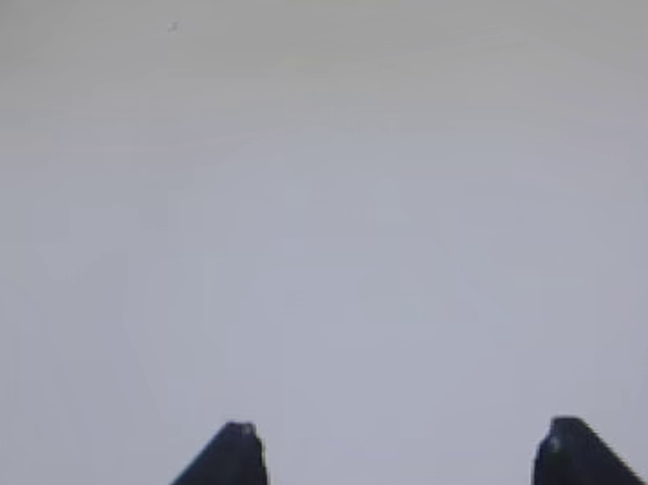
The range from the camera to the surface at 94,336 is 40.5 centimeters.
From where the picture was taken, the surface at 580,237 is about 39.9 centimeters away.
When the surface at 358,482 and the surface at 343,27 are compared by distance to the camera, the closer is the surface at 358,482.
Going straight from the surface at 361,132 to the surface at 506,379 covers 16.2 centimeters.
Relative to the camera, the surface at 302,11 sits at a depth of 53.1 centimeters.
